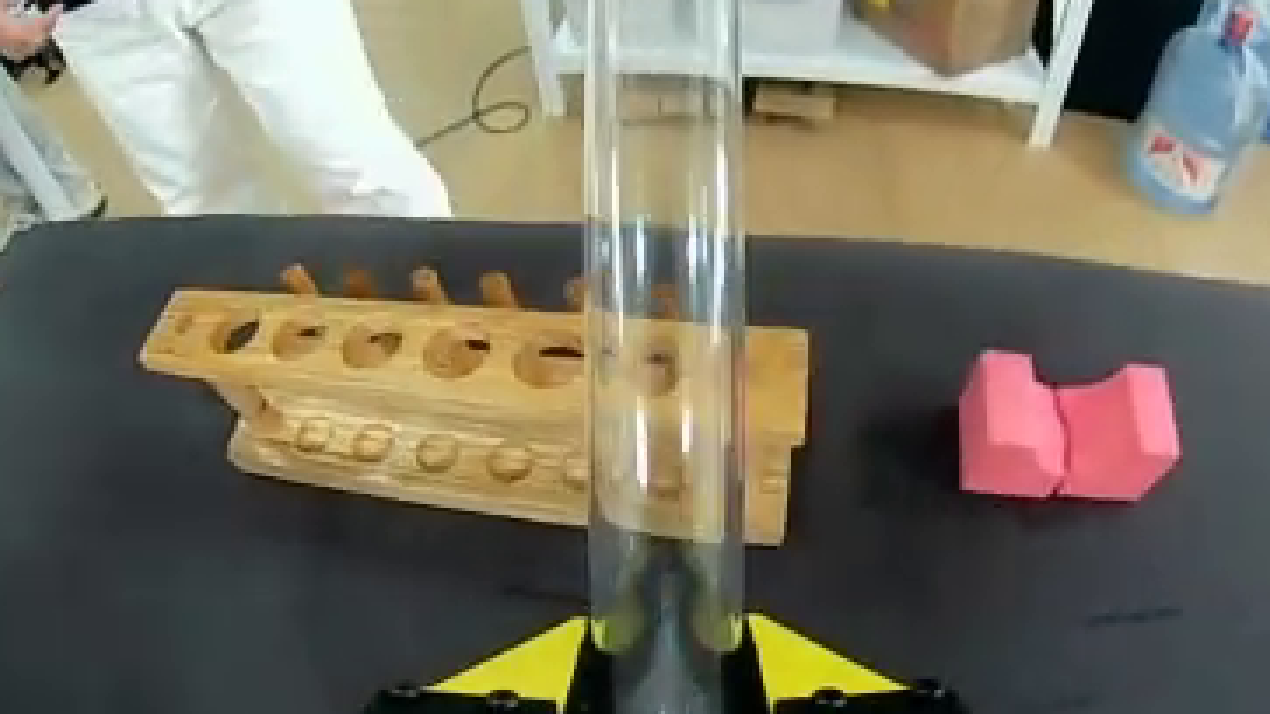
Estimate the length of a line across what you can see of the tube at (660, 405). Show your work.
Real size ≈ 1.9 cm
Opposite edges: (593, 405), (739, 405)
Size in the image = 739 - 593 = 146 px
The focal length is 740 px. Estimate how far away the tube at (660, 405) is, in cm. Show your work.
Distance from the camera = focal length * real size / size in the image = 740 * 1.9 / 146 = 9.6 cm
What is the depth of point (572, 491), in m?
0.27
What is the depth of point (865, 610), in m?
0.25
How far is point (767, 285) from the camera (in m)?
0.33
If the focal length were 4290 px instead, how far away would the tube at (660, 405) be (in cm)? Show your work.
Distance from the camera = focal length * real size / size in the image = 4290 * 1.9 / 146 = 55.8 cm
